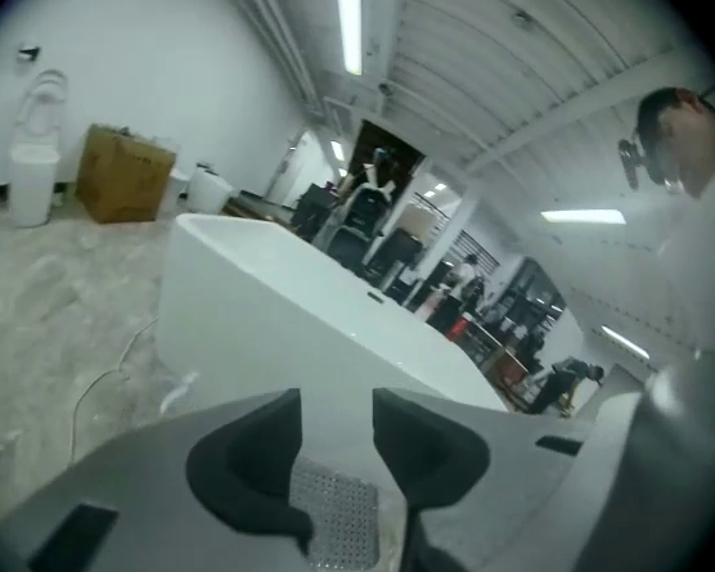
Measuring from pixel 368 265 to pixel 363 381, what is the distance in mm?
3194

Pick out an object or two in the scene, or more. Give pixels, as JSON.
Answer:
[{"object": "mat", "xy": [337, 518]}]

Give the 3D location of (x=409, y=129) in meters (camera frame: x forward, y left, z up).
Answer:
(2.802, -0.938, 2.682)

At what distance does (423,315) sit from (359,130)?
391.5cm

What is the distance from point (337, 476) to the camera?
1.939 feet

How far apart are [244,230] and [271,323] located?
0.451 meters

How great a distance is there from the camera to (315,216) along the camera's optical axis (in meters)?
3.016

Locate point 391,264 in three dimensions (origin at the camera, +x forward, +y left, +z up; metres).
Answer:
(3.496, -0.619, 0.398)

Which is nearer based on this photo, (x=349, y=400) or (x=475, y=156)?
(x=349, y=400)

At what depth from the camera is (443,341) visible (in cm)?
105.1

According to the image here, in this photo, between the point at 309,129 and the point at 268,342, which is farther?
the point at 309,129

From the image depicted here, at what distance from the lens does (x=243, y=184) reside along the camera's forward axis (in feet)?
10.530

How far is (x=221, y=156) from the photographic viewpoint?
2.292m

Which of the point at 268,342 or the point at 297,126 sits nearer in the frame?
the point at 268,342

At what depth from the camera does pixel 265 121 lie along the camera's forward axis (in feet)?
8.560

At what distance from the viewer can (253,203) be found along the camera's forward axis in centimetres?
367.3

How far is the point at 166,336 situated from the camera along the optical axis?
0.482 m

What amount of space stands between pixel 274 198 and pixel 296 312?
5150 mm
